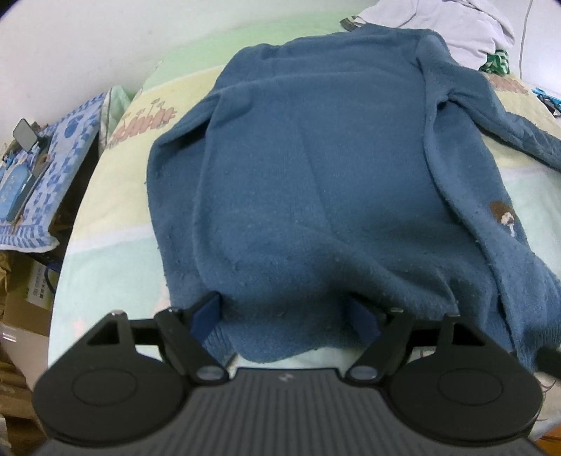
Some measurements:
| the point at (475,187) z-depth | 19 cm |
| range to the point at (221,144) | 25 cm |
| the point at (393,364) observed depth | 7 cm |
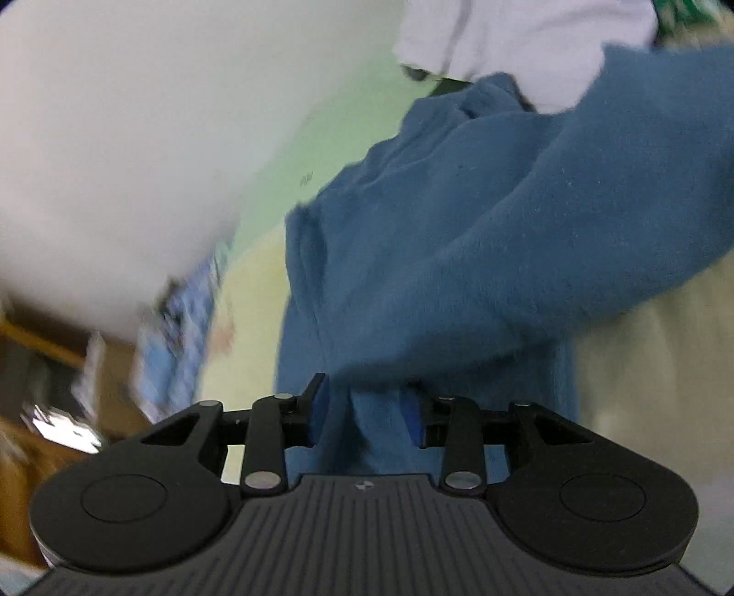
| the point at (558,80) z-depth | 14 cm |
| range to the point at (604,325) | 11 cm |
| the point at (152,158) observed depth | 56 cm |
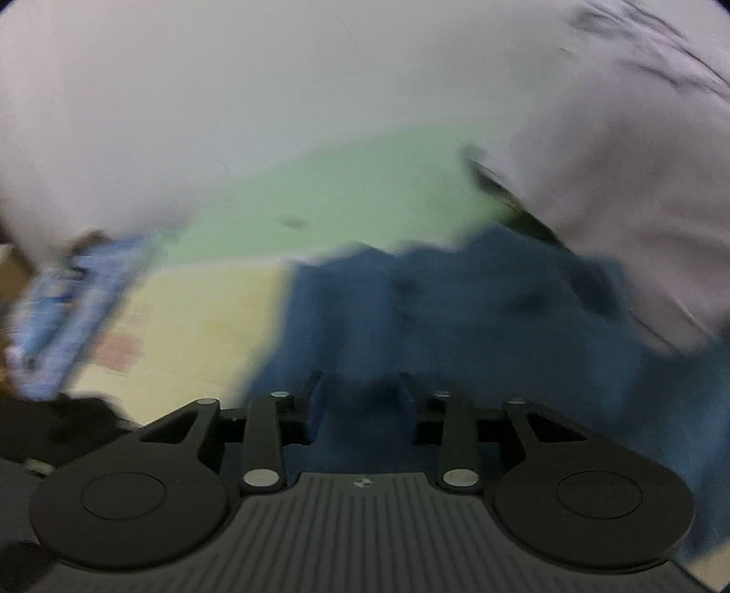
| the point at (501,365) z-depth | 15 cm |
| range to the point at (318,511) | 5 cm |
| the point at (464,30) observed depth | 30 cm |
